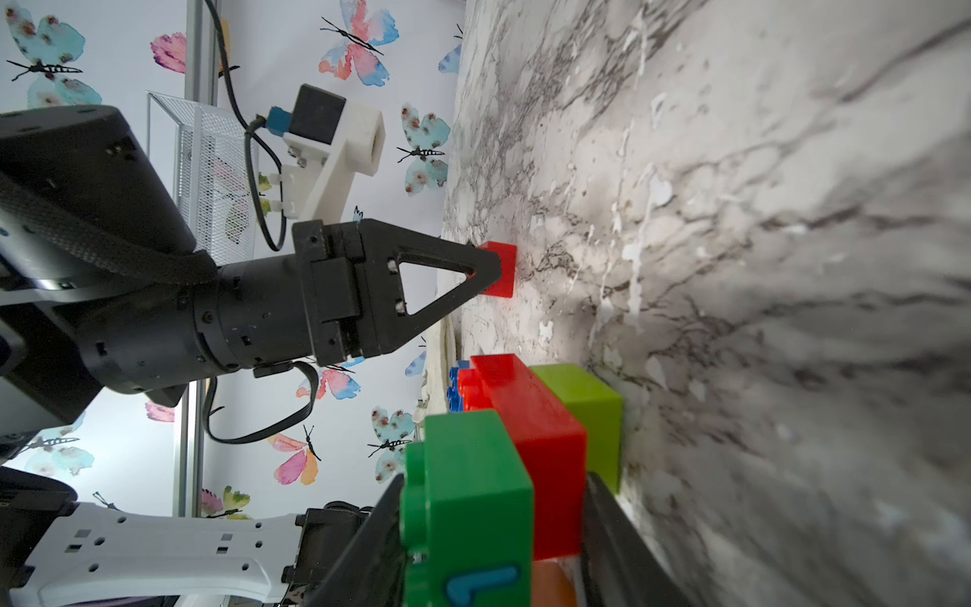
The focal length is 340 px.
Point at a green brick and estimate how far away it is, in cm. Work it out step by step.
Location: (467, 494)
Opposite edges: (401, 508), (533, 508)
Span in the image = 533 - 401 = 132 px
Real span ≈ 2.4 cm
Distance = focal length * real span / span in the image = 340 * 2.4 / 132 = 6.2 cm
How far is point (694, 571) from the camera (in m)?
0.08
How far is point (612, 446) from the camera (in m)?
0.10
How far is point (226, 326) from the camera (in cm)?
16.0
